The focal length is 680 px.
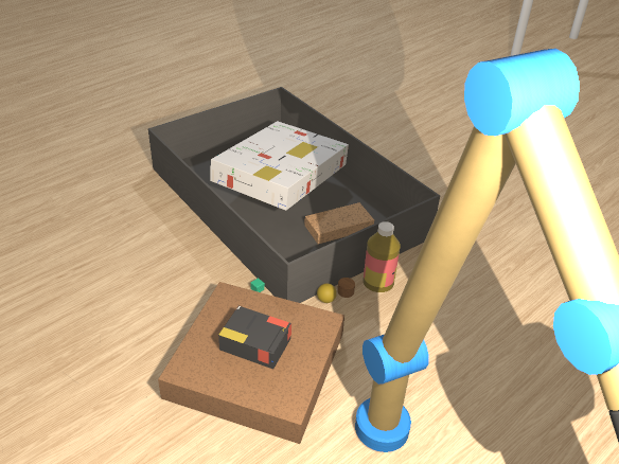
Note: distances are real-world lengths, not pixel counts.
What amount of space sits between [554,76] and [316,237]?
933 mm

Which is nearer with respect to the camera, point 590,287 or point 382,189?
point 590,287

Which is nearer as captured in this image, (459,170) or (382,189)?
(459,170)

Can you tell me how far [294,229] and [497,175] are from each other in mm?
890

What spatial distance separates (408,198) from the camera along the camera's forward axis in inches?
61.30

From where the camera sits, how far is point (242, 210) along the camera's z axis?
5.240 ft

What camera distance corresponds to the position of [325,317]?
1270 mm

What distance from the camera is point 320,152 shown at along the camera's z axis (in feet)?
5.232

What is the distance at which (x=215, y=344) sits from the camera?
1.206 m

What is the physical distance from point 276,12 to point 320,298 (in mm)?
1547

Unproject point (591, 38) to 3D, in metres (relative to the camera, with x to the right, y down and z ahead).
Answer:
(0.994, -0.682, 2.441)

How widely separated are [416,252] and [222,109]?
0.634m

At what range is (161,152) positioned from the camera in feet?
5.329

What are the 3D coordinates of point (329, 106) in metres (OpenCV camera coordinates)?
(0.058, -0.371, 2.005)

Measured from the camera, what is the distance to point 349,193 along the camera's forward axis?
1.666m

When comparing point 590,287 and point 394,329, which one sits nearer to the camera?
point 590,287

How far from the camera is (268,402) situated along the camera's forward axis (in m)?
1.117

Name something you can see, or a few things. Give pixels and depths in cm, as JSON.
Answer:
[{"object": "ball", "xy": [326, 292], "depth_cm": 135.0}, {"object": "bottle", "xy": [382, 260], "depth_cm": 135.0}, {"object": "box", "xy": [248, 381], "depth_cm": 114.7}]
